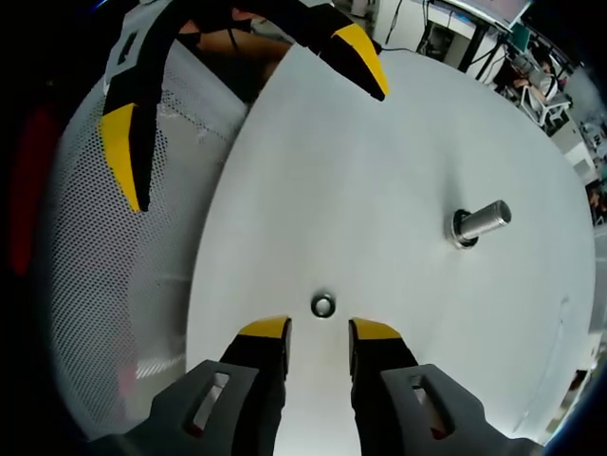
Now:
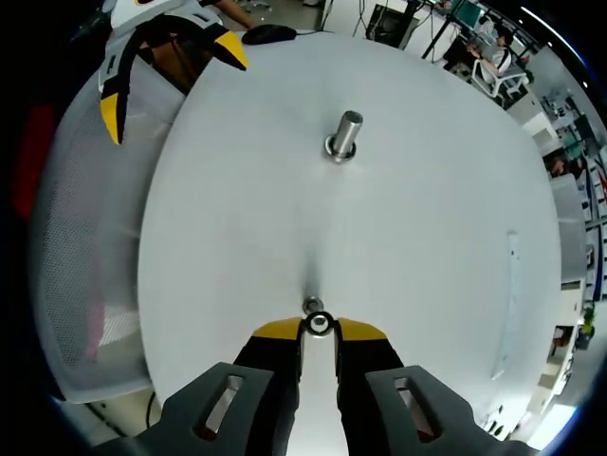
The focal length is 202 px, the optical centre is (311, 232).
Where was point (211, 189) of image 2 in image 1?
[299, 266]
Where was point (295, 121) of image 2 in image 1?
[409, 176]
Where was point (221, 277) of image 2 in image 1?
[307, 377]
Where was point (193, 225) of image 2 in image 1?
[272, 312]
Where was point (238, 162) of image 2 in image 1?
[339, 231]
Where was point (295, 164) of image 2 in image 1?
[412, 244]
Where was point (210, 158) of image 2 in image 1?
[295, 215]
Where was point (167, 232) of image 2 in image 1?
[230, 311]
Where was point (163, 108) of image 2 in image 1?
[217, 120]
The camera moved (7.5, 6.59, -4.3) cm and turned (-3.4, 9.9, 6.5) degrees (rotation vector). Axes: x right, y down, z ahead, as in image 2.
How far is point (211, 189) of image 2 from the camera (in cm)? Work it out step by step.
In image 1: (299, 266)
Lens distortion: too large to triangulate
Depth ≈ 19.6 cm
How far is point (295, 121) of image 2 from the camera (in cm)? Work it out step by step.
In image 1: (409, 176)
Lens distortion: too large to triangulate
Depth ≈ 22.1 cm
